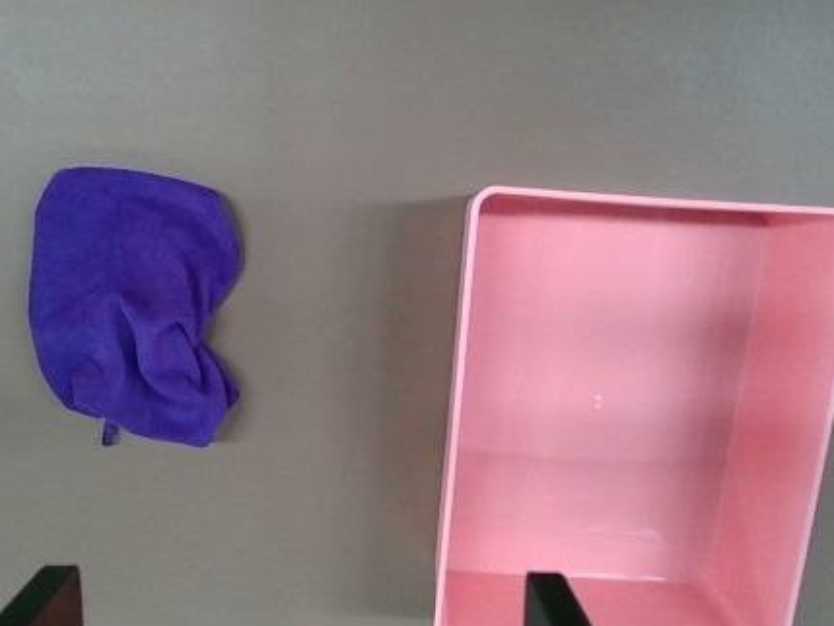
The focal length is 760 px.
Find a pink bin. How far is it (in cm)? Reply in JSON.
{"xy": [652, 347], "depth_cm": 56.5}
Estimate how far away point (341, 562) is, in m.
0.61
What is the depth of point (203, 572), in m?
0.61
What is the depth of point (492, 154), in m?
0.54
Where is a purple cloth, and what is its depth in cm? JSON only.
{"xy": [137, 249], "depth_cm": 54.2}
